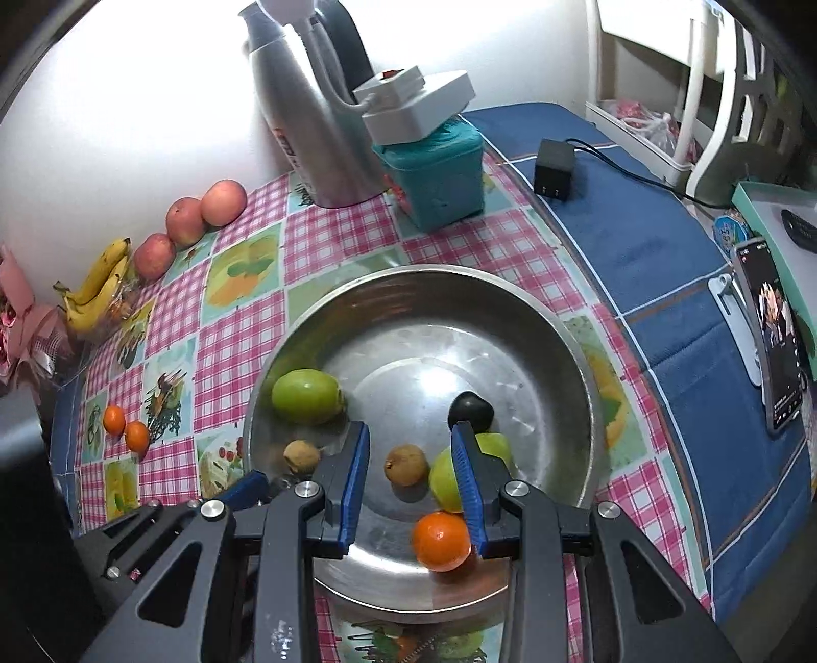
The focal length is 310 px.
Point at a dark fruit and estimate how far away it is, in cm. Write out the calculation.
Pixel: (470, 411)
Endpoints: (449, 409), (494, 415)
Apparent span = sqrt((494 - 449)**2 + (415 - 409)**2) = 45 px
Real span ~ 2.8 cm
Distance = focal length * real span / apparent span = 310 * 2.8 / 45 = 19.3 cm
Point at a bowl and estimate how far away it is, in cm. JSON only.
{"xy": [545, 374], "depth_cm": 19.1}
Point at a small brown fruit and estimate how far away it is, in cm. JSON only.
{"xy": [406, 464], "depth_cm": 17.7}
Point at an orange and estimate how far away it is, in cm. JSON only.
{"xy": [442, 541], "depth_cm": 14.5}
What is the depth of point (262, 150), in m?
0.367
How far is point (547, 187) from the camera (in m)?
0.258
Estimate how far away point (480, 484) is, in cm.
7.8
